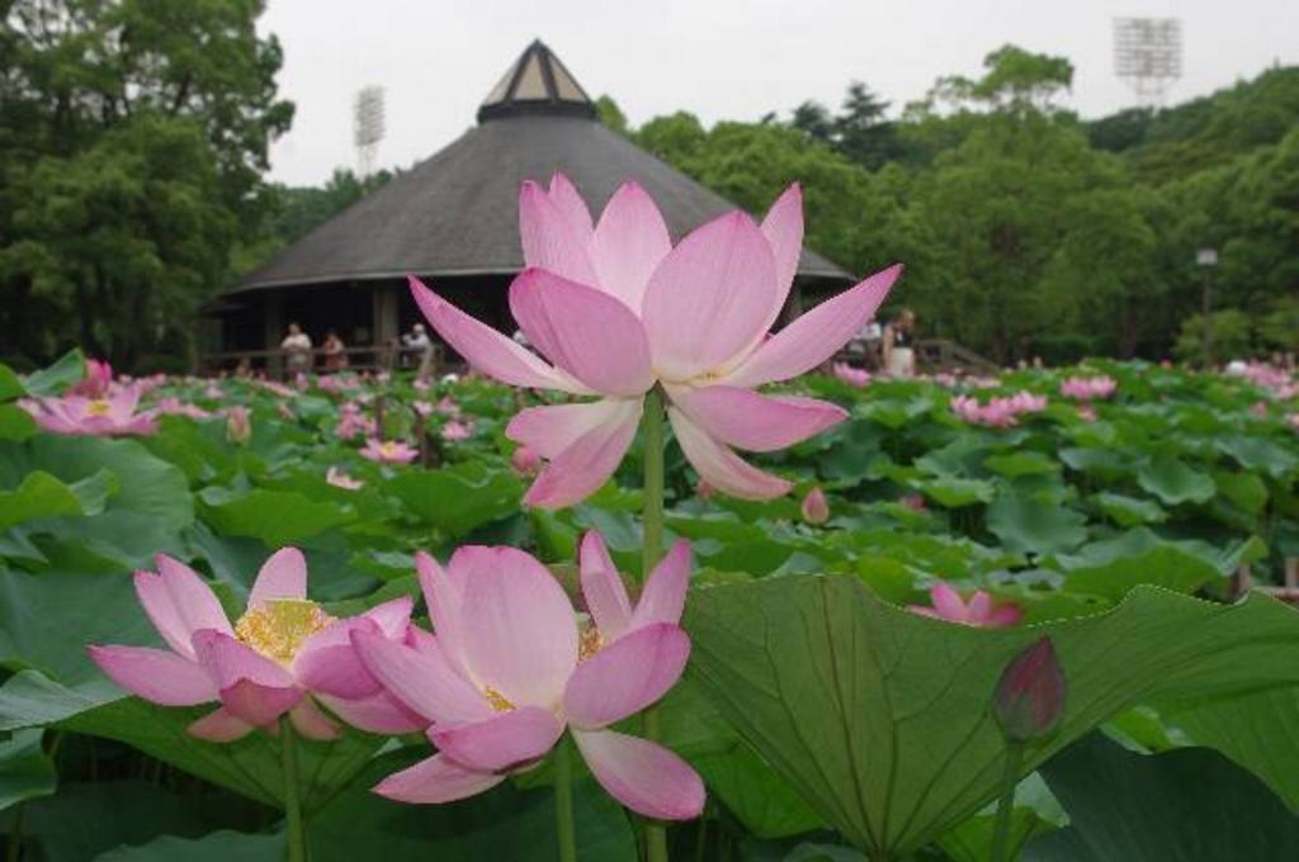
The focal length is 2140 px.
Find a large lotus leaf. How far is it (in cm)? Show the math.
Position in the image: (230, 757)
Edges: (61, 723), (355, 775)
Span in pixels = √((355 − 61)² + (775 − 723)²) = 299 px
Real span ≈ 15.6 cm
Depth = focal length × real span ÷ span in pixels = 2140 × 15.6 ÷ 299 = 111.7 cm
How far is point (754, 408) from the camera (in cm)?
110.7
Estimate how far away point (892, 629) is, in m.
1.107
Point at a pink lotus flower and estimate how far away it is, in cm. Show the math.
Position in the image: (656, 337)
Edges: (430, 322), (844, 341)
Span in pixels = √((844 − 430)² + (341 − 322)²) = 414 px
Real span ≈ 21.5 cm
Depth = focal length × real span ÷ span in pixels = 2140 × 21.5 ÷ 414 = 111.1 cm
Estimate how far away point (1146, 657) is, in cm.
110.7
